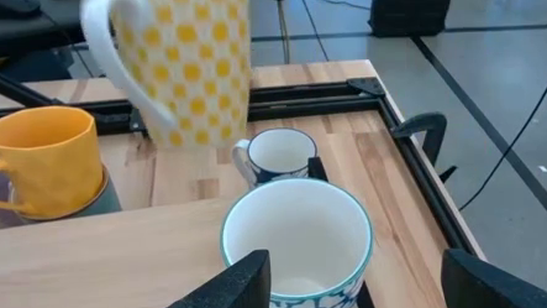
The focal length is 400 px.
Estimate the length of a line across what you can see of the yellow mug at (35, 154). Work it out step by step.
Real size: about 11.2 cm
Edge pixels: (35, 109), (35, 215)
Apparent size = 215 - 109 = 106 px
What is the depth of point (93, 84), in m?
0.75
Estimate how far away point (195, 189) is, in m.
0.58
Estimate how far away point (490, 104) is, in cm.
218.6
